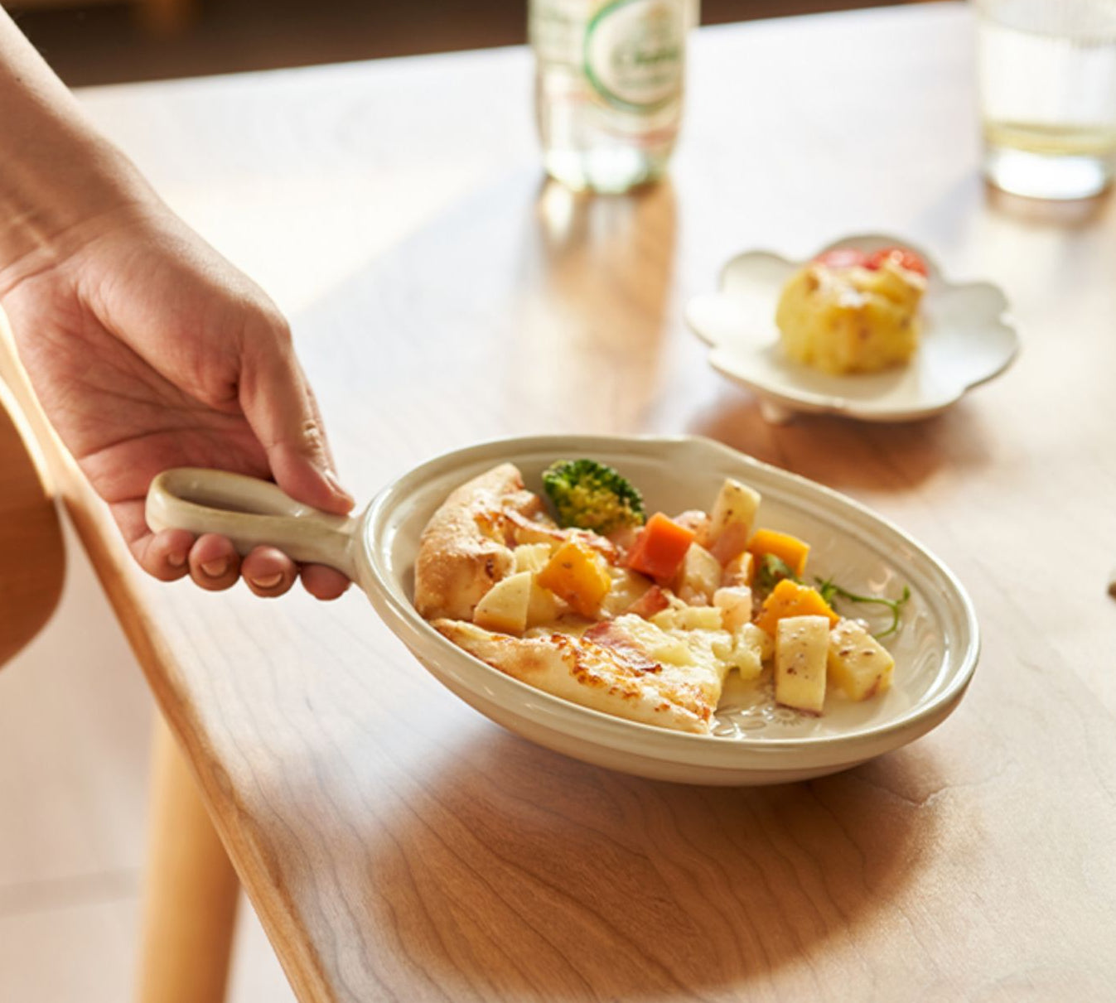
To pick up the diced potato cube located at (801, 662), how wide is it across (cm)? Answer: 1.6 centimeters
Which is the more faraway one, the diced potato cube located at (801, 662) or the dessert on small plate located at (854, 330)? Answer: the dessert on small plate
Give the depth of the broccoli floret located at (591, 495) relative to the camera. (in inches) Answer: 31.2 inches
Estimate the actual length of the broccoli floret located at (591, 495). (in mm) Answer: 38 millimeters
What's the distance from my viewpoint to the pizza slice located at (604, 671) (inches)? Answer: 27.4 inches
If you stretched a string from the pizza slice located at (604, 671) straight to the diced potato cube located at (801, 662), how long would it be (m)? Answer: 0.072 meters
